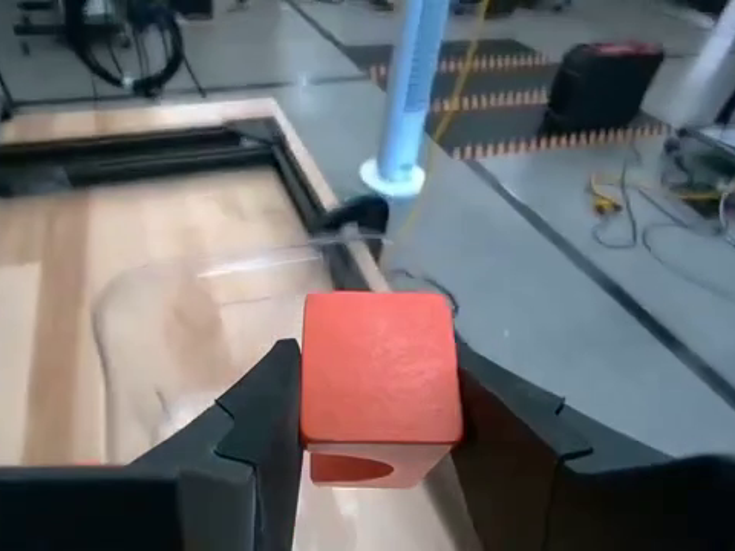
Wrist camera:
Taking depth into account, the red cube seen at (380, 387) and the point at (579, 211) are 225.3 cm apart.
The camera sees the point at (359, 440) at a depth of 8.8 cm.
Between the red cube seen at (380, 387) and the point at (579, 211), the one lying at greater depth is the point at (579, 211).
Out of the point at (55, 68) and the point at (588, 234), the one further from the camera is the point at (55, 68).
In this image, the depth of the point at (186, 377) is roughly 32.8 cm.
